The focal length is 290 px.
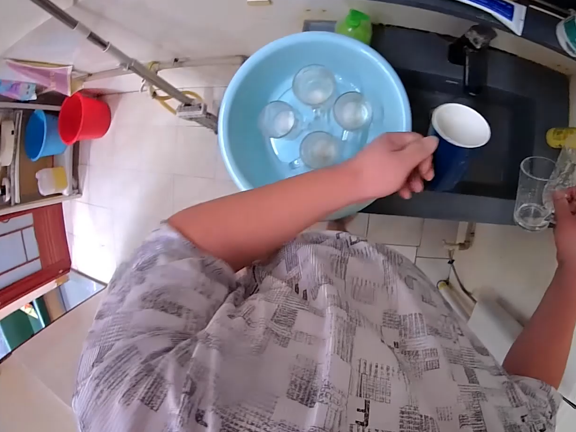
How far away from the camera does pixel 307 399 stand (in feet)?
0.559

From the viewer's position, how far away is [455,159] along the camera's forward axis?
352 mm

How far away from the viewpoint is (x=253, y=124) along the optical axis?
59.8 centimetres

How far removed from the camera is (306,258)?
1.137 ft

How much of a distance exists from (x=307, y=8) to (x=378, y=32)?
0.630 ft

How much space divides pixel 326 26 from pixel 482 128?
1.552ft

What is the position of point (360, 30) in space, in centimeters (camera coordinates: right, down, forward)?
(13.8, -40.3, 52.0)

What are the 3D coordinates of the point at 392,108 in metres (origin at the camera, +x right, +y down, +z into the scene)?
(0.208, -0.223, 0.537)

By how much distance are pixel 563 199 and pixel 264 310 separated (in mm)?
450

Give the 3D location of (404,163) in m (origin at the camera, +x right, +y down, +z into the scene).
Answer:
(0.137, -0.063, 0.319)

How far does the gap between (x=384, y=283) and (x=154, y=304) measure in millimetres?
257

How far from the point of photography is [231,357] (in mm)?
180

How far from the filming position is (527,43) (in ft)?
1.442

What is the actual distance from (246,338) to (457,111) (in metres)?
0.376

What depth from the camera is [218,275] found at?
12.56 inches

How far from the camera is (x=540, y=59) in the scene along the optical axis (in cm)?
45.7

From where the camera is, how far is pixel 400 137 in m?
0.332
